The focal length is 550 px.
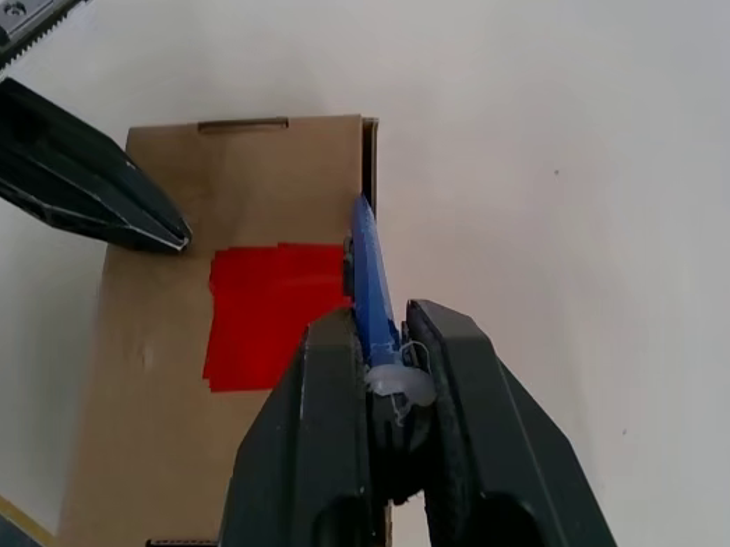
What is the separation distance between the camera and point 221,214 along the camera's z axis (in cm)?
17.8

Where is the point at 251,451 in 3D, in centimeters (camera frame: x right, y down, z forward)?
(-1.3, 2.0, 6.2)

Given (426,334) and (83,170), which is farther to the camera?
(83,170)

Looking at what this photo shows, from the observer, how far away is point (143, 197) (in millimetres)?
167

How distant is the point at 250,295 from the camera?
0.537 feet

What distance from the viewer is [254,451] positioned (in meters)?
0.062

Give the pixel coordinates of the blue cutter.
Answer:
(366, 260)

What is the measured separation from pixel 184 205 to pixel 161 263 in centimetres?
2.1

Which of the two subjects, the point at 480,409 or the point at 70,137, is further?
the point at 70,137

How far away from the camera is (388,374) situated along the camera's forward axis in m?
0.074

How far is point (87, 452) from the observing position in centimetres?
14.6

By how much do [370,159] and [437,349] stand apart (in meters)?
0.121

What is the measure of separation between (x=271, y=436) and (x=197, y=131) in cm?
15.5

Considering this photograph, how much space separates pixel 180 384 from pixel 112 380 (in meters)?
0.021

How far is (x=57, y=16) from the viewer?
17.4 centimetres

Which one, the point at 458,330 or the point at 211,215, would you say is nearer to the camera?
the point at 458,330

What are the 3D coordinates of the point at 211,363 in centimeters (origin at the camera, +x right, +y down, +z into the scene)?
(-4.4, 2.6, 15.6)

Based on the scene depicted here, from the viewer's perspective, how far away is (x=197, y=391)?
15.2 cm
